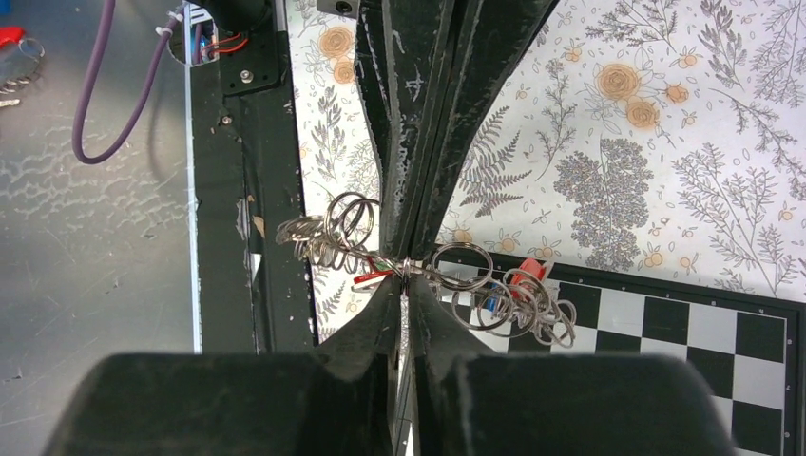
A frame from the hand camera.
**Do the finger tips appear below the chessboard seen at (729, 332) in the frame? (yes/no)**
No.

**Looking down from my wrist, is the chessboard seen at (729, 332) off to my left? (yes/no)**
No.

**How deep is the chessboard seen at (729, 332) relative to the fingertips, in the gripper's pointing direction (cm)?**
7.0 centimeters.

